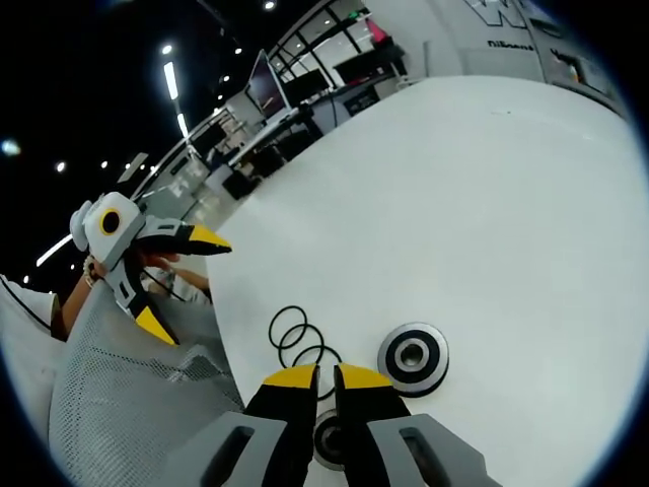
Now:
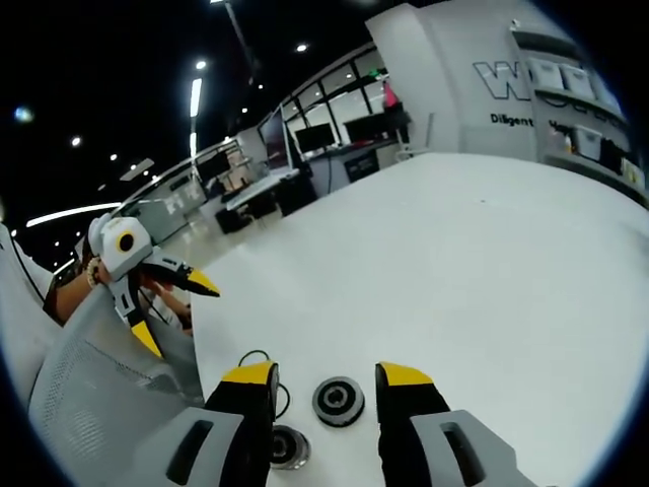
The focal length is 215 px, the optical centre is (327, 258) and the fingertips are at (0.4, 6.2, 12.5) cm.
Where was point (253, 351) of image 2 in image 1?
[285, 308]
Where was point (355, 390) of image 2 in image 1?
[438, 340]
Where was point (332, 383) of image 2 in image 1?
[404, 333]
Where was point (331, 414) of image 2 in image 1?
[405, 382]
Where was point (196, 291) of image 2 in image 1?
[203, 252]
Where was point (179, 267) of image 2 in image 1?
[178, 229]
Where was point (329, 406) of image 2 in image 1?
[402, 370]
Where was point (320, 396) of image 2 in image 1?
[389, 355]
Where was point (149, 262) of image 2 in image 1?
[143, 235]
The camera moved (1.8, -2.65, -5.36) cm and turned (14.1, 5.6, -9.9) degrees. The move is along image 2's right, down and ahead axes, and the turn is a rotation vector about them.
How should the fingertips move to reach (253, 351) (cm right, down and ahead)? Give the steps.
In image 1: (285, 308)
Lens distortion: too large to triangulate
Estimated depth: about 23.3 cm
Right of the camera: about -9.0 cm
Down from the camera: about 11.3 cm
From the fingertips = (right, down, depth) - fingertips = (-9.0, 11.3, 23.3) - (0.4, 6.2, 12.5) = (-9.4, 5.1, 10.8) cm
Between the fingers? no
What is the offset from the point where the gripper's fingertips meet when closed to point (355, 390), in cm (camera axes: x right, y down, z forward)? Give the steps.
In image 1: (438, 340)
Lens distortion: too large to triangulate
Estimated depth: about 14.3 cm
Right of the camera: about 2.2 cm
Down from the camera: about 10.2 cm
From the fingertips = (right, down, depth) - fingertips = (2.2, 10.2, 14.3) - (0.4, 6.2, 12.5) = (1.8, 4.0, 1.8) cm
Between the fingers? no
